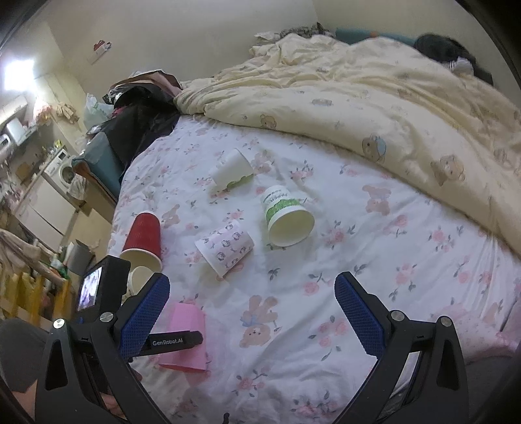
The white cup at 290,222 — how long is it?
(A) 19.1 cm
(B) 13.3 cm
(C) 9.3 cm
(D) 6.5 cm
(C)
